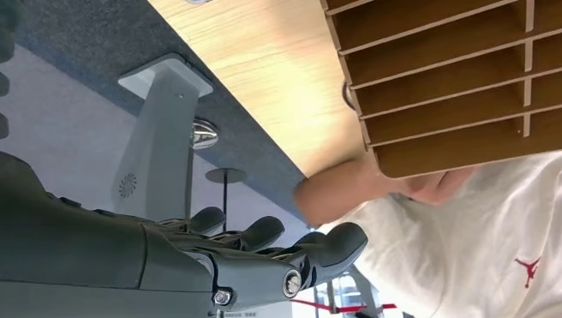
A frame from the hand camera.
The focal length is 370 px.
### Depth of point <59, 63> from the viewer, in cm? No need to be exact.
The camera is 141 centimetres from point <59, 63>.

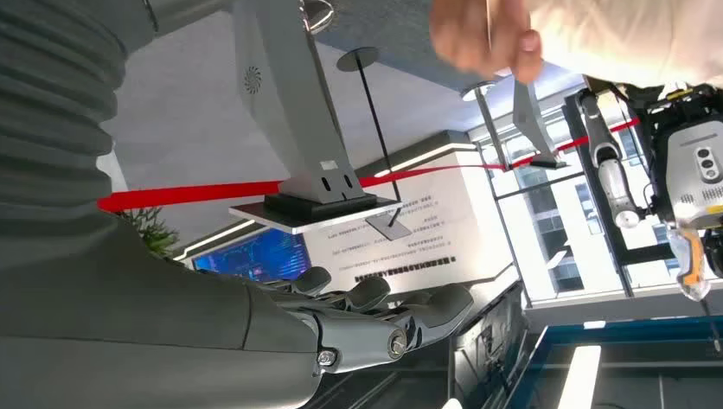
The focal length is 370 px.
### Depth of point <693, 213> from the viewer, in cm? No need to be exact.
The camera is 140 centimetres from point <693, 213>.

